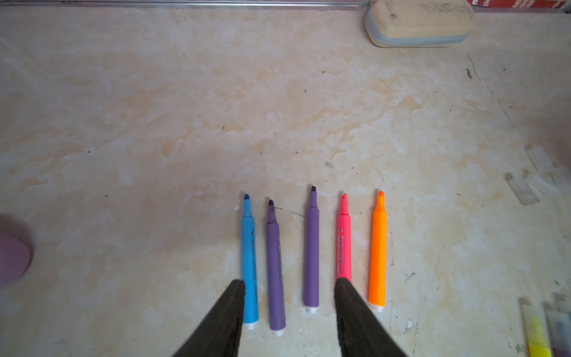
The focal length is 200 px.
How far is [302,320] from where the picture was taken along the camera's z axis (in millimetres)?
204

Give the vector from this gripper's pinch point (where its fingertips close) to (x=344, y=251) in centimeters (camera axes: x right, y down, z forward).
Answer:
(6.1, 2.6, 12.2)

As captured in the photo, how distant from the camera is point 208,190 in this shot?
234mm

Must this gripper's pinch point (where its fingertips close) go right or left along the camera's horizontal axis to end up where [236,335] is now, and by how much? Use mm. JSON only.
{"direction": "left", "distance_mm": 22}

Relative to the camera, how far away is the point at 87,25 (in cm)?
28.9

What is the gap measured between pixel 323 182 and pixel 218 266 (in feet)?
0.491

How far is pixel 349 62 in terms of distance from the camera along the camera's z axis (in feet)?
1.066

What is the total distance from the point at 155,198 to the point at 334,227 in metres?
0.207

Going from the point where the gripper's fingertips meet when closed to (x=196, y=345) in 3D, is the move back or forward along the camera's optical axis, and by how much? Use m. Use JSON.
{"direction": "back", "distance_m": 0.036}

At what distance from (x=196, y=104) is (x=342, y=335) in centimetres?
28.0

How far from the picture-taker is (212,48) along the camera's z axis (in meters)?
0.302

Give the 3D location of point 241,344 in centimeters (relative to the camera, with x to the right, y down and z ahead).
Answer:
(-4.5, 15.1, 19.2)

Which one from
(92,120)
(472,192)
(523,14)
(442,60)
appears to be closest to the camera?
(92,120)

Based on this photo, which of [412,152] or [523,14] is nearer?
[412,152]

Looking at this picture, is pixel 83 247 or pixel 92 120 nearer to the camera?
pixel 83 247

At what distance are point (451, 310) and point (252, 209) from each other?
0.246 meters

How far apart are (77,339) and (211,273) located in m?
0.121

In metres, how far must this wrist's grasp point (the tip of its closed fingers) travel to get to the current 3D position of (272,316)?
0.125

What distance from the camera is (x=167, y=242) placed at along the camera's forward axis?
213 millimetres

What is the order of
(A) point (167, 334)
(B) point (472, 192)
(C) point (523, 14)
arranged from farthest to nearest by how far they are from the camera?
(C) point (523, 14), (B) point (472, 192), (A) point (167, 334)

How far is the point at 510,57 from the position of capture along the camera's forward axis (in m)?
0.377

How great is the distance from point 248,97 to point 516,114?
0.437 meters

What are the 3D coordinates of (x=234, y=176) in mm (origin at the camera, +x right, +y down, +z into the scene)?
(-65, -1, 244)

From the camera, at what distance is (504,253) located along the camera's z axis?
0.823ft

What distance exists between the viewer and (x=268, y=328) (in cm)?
19.8

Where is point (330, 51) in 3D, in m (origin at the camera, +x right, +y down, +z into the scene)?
(0.068, -0.193, 0.328)
